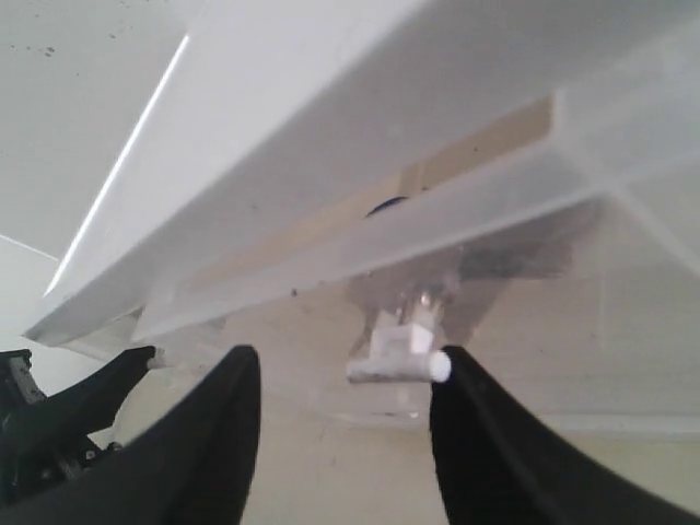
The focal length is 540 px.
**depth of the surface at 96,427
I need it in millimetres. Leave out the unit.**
299

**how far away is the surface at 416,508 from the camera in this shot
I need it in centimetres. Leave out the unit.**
33.2

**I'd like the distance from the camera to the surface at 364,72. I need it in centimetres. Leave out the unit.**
7.1

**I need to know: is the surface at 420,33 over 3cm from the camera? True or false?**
True

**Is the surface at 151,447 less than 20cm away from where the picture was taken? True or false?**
True

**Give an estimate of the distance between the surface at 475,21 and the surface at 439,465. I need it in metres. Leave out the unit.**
0.074

